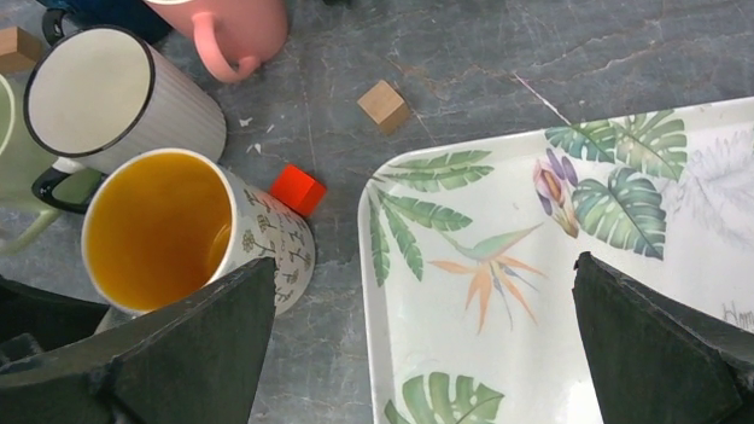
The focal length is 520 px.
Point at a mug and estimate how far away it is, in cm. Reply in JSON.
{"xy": [162, 226], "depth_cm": 32.0}
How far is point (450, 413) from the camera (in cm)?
33.1
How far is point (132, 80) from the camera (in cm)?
34.2
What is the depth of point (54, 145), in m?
0.32
